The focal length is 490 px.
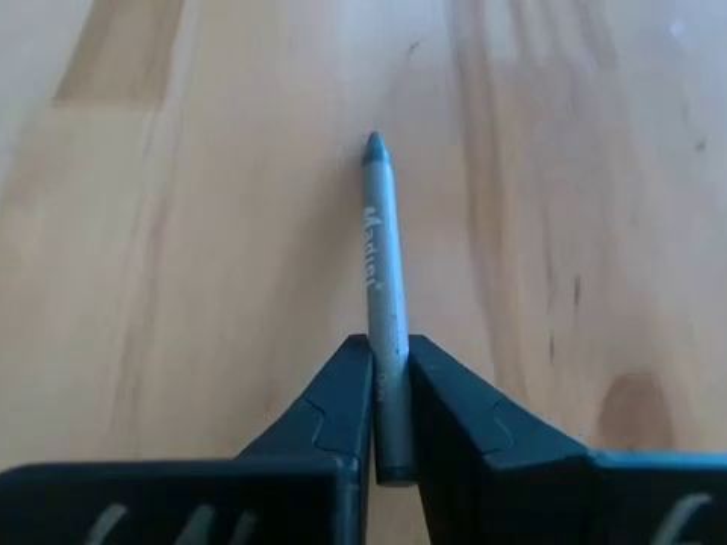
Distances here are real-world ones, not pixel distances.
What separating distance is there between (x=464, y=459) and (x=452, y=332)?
4.7 cm

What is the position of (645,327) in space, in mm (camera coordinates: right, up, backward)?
(63, -12, -112)

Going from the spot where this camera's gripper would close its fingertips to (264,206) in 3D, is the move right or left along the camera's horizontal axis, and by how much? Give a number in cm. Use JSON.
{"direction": "left", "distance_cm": 3.0}

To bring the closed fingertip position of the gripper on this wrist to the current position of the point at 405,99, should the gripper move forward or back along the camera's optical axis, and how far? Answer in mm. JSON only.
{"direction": "forward", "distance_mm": 23}

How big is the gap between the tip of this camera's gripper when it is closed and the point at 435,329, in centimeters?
1.2

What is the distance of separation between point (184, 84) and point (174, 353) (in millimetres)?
74

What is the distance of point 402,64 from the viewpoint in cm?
13.6

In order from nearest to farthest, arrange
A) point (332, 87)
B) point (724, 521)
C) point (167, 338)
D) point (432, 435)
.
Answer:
point (724, 521) → point (432, 435) → point (167, 338) → point (332, 87)

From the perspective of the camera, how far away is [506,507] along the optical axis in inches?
2.04

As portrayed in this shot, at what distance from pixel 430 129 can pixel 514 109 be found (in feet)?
0.078

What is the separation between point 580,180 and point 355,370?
0.080 metres

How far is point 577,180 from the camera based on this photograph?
4.95 inches

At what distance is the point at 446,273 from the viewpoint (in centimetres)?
11.5

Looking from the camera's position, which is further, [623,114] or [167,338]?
[623,114]

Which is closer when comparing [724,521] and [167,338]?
[724,521]

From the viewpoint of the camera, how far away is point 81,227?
0.374 ft

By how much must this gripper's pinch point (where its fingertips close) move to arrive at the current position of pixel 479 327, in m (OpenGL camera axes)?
(0.020, 0.007, -0.001)

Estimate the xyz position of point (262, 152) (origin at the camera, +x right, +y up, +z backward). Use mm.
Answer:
(-26, 31, -124)

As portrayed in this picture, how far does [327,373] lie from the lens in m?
0.085

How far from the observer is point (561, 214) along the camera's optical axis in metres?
0.122

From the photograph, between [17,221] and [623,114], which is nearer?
[17,221]

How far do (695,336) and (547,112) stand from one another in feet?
0.216

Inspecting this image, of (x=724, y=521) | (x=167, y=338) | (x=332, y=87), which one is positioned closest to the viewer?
(x=724, y=521)

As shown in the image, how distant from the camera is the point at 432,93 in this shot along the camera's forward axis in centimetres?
13.3

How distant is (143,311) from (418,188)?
2.79 inches

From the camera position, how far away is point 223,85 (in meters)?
0.131

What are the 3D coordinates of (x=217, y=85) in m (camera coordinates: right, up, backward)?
(-0.039, 0.050, -0.131)
